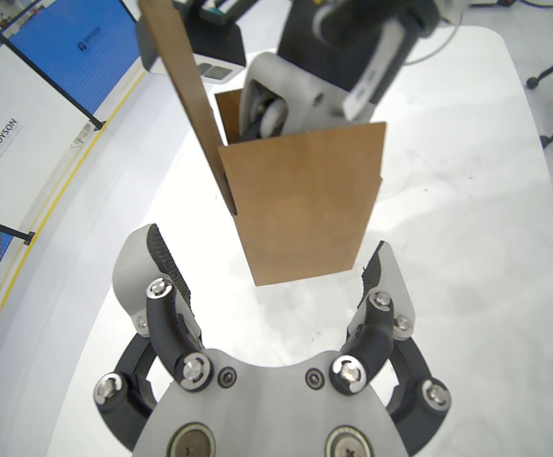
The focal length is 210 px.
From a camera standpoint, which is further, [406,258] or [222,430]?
[406,258]

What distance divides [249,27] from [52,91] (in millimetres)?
2147

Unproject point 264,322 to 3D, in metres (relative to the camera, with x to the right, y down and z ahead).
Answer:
(-0.006, 0.107, 0.251)

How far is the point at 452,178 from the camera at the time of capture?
247 millimetres

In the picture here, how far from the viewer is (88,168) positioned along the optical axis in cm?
194.6

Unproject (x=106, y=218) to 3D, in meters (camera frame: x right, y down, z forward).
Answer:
(-1.251, -0.124, 1.547)

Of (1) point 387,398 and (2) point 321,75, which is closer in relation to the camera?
(2) point 321,75

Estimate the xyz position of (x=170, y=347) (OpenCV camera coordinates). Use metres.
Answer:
(-0.031, 0.035, 0.063)

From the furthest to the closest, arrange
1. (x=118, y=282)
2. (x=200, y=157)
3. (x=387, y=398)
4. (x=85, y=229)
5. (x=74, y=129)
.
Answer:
(x=74, y=129)
(x=85, y=229)
(x=200, y=157)
(x=387, y=398)
(x=118, y=282)

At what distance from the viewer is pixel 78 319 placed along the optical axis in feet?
4.097

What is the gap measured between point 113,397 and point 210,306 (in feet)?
0.745

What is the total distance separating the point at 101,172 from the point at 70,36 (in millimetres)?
1607

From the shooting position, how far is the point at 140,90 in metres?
2.326

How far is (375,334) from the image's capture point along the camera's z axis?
70 mm

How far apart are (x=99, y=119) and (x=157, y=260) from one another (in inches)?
127.77

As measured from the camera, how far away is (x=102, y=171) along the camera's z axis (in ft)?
6.035

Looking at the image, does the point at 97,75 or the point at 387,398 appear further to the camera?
the point at 97,75

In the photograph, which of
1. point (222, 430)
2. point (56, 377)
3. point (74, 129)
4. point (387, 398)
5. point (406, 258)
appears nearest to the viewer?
point (222, 430)

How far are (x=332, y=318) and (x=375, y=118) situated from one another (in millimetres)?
306

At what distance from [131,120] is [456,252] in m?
2.740

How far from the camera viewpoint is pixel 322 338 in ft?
0.741

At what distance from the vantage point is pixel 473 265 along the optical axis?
0.206 meters

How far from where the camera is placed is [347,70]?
84 millimetres
